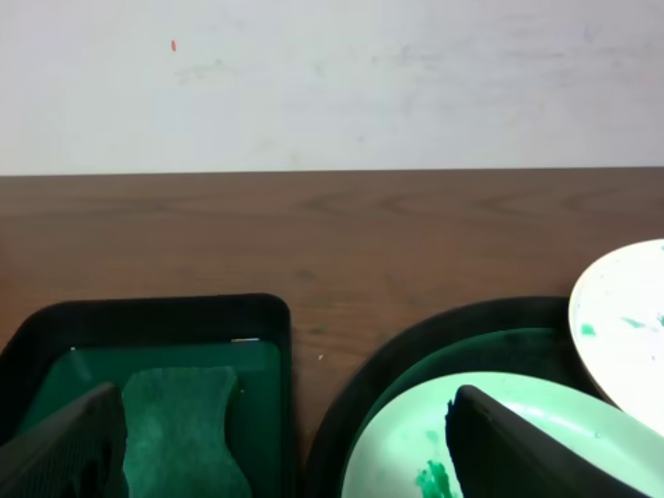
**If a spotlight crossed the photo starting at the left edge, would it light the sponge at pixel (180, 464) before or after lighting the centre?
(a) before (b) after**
(a) before

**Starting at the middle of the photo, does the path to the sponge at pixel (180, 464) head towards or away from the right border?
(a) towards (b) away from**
(b) away from

